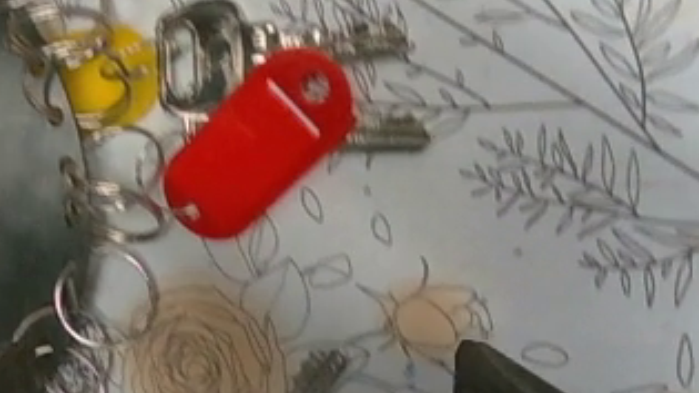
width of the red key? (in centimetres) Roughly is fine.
2 centimetres
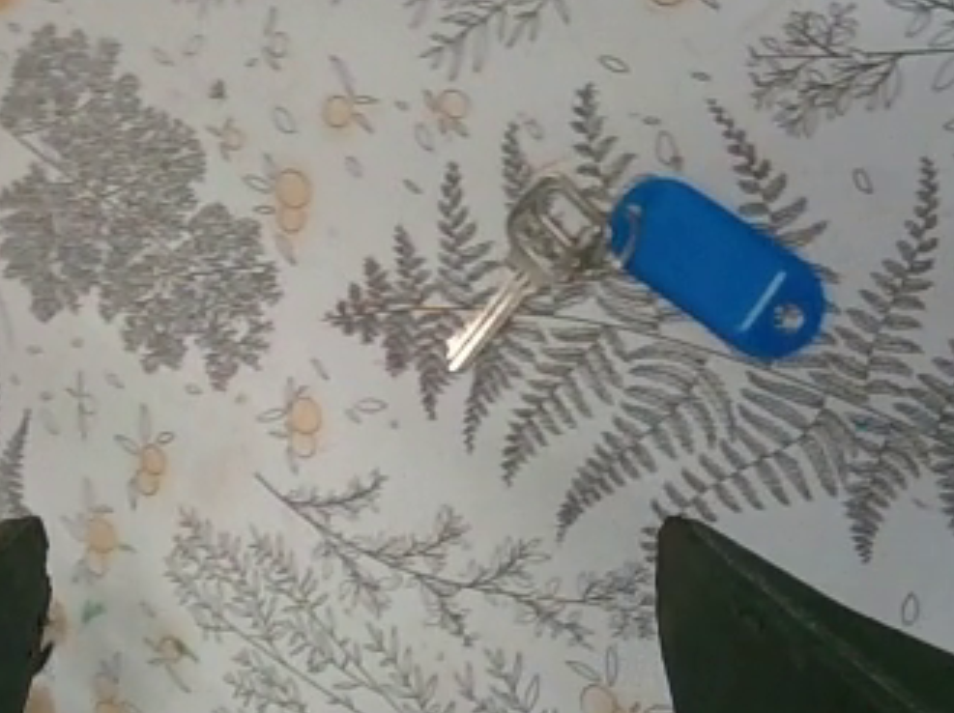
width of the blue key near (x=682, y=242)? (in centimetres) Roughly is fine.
2 centimetres
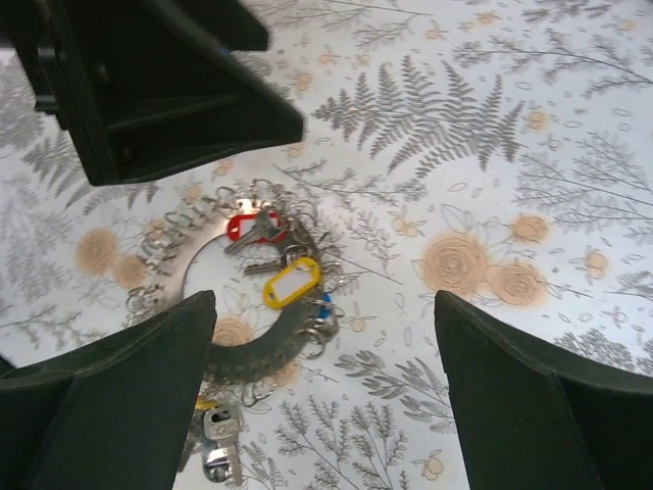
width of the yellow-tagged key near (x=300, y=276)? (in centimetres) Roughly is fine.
2 centimetres
